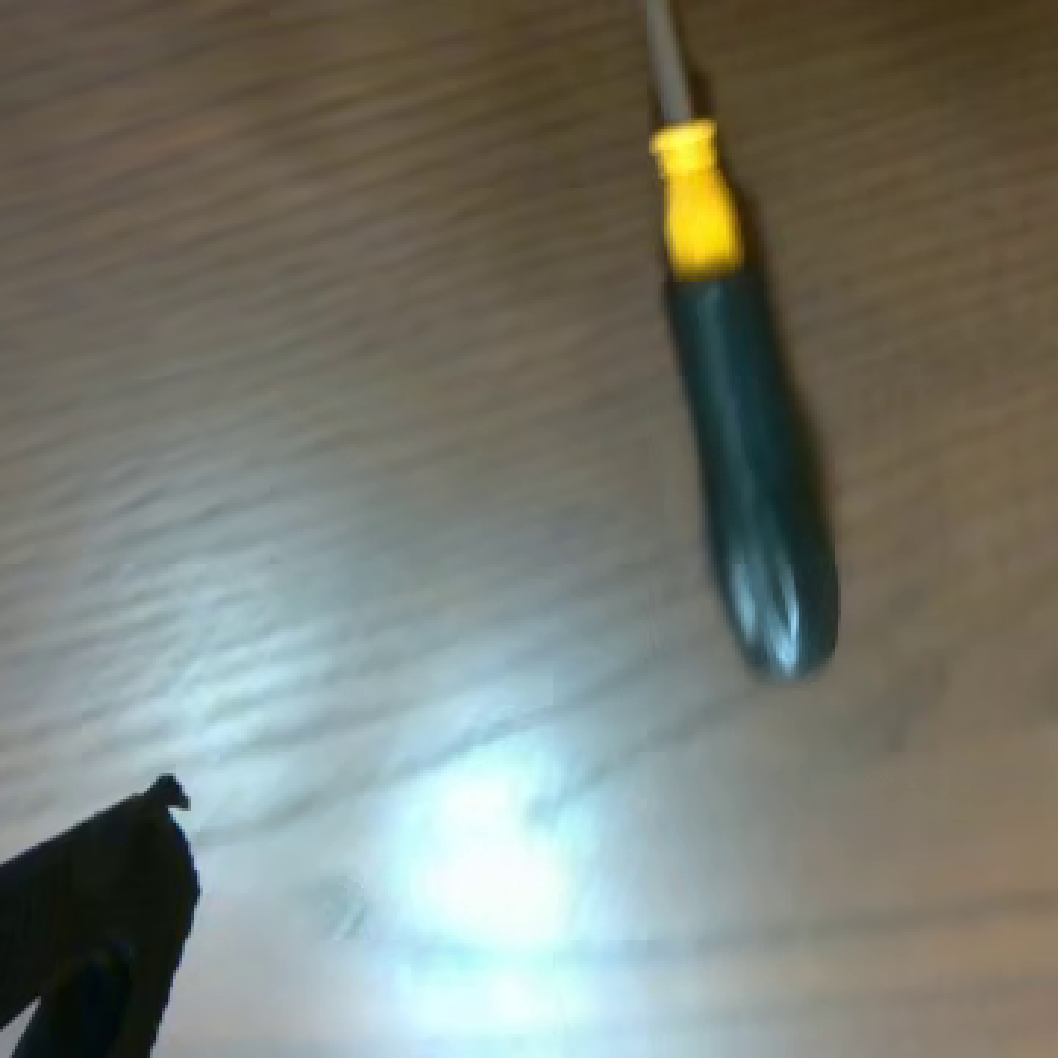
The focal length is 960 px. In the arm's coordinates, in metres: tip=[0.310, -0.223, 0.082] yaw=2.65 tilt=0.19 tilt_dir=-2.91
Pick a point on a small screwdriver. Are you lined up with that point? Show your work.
Small screwdriver: at (768, 527)
Where the gripper would land: (570, 563)
Offset right in the picture ≈ 0.034 m
Offset up in the picture ≈ 0.011 m
Picture right, in the arm's axes = (cos(yaw), sin(yaw)) = (cos(2.65), sin(2.65)) = (-0.882, 0.472)
Picture up, in the arm's axes = (-sin(yaw), cos(yaw)) = (-0.472, -0.882)
Move = offset right · picture right + offset up · picture up = 0.034 · (-0.882, 0.472) + 0.011 · (-0.472, -0.882) = (-0.035, 0.006) m
Goal = tip + move = (0.310, -0.223) + (-0.035, 0.006) = (0.275, -0.217) m
Distance to move = √((-0.035)² + 0.006²) = 0.036 m
Lined up (within 0.02 m)? 0.036 ≥ 0.02, so no
